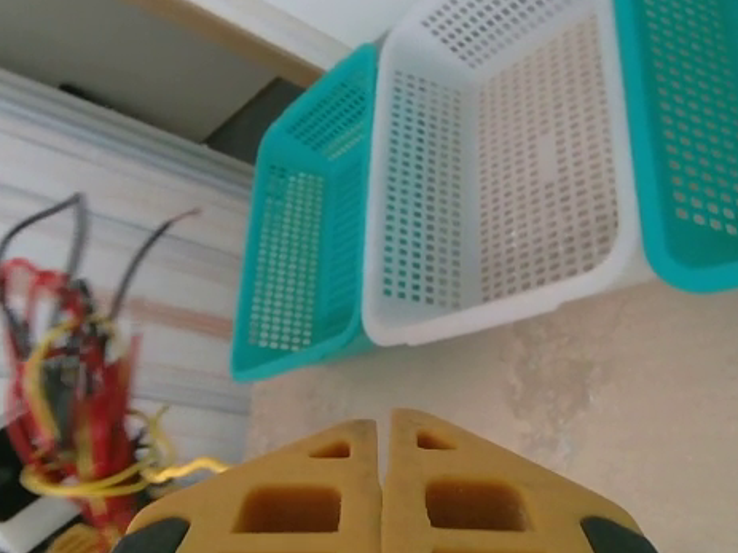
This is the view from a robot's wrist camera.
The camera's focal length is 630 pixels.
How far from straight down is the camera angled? 57°
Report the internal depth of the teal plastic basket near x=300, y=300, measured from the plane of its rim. 10.1 centimetres
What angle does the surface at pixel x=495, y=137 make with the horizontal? 0°
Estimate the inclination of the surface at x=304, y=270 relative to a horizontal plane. 79°
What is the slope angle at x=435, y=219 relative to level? 75°
